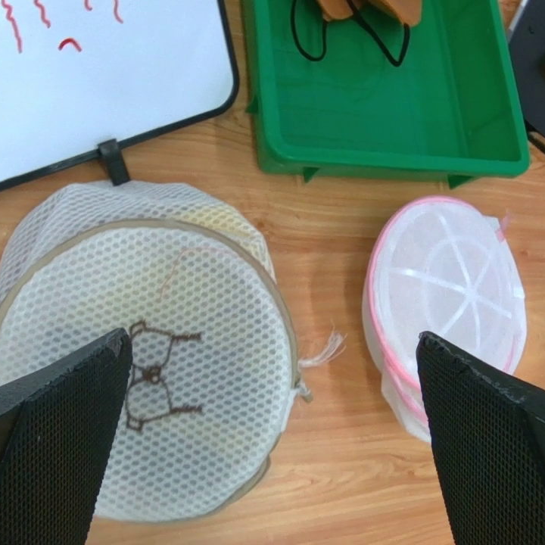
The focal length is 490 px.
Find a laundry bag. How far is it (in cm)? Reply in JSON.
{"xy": [135, 256], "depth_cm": 26.3}
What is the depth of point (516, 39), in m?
0.524
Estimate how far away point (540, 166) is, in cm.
52.0
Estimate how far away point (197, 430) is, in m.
0.255
